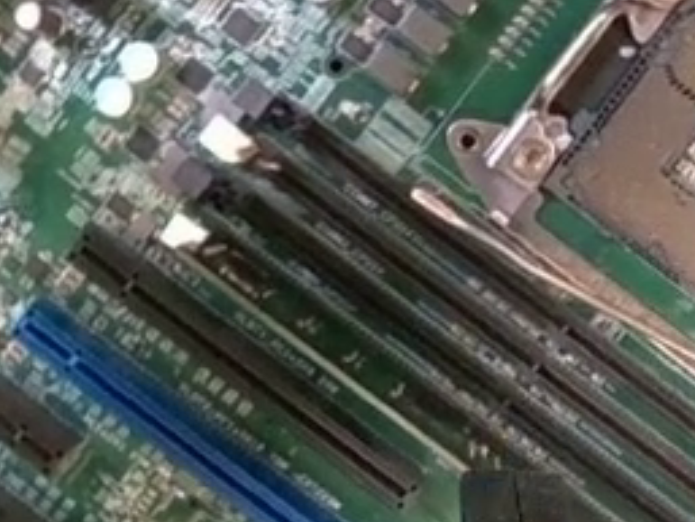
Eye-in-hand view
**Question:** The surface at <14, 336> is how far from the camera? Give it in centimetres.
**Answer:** 24.1 centimetres

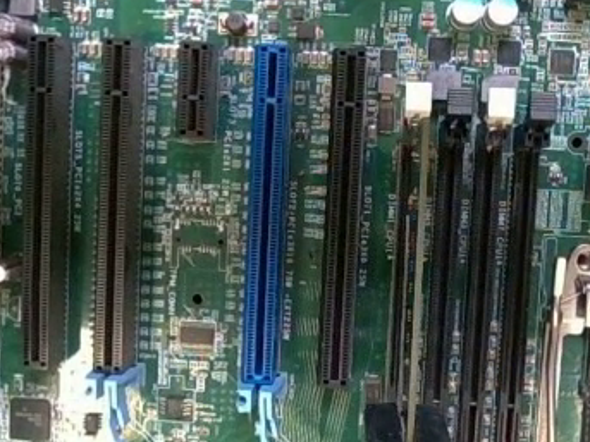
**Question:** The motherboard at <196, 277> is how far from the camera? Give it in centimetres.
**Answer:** 19.2 centimetres

